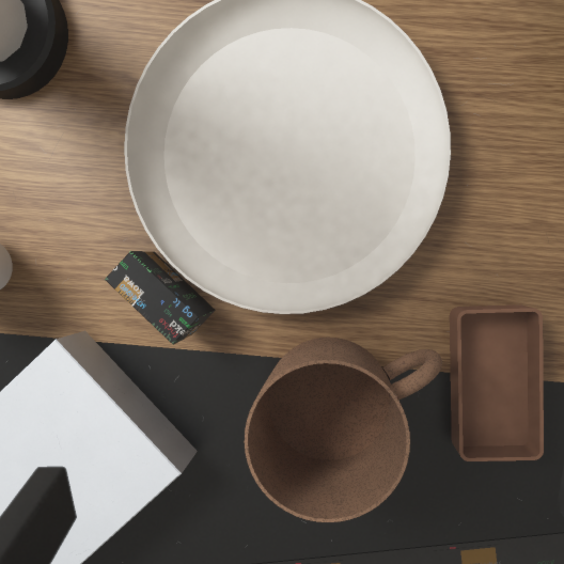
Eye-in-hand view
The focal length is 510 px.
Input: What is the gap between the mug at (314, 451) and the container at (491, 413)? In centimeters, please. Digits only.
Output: 2.1
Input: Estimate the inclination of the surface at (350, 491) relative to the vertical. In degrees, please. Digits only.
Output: 0
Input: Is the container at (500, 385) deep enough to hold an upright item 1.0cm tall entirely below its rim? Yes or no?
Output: Yes
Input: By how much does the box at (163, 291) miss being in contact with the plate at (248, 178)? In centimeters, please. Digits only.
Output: 0.7
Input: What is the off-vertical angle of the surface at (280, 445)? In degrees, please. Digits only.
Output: 2
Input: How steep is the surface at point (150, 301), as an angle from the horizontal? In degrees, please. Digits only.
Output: 0
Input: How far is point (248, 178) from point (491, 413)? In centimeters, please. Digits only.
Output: 23.8
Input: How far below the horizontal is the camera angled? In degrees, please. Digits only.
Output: 84
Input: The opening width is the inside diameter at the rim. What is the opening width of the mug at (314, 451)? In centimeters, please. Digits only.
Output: 8.7
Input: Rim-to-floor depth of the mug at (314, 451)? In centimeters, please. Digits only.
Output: 8.2
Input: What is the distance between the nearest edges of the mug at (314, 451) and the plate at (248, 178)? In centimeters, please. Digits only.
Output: 2.1
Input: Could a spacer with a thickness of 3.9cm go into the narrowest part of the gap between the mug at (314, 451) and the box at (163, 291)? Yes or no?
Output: Yes
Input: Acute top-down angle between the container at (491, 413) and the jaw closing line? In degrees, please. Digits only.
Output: 89
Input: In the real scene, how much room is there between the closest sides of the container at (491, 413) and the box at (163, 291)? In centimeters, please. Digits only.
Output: 16.6
